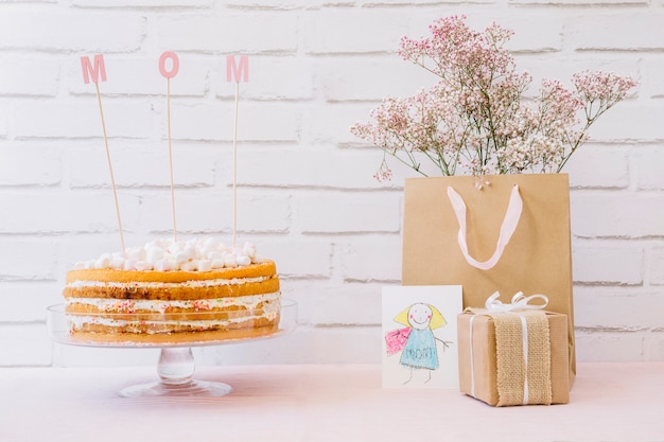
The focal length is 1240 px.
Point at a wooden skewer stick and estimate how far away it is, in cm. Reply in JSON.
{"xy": [237, 76], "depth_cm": 134.3}
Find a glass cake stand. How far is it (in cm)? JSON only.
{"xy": [168, 346], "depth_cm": 119.8}
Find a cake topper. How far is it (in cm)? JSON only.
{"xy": [95, 75], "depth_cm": 132.1}
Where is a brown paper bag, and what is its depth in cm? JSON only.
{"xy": [491, 240], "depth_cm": 130.0}
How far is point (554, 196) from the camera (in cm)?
129.1
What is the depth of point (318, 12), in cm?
148.3
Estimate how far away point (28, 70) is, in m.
1.468
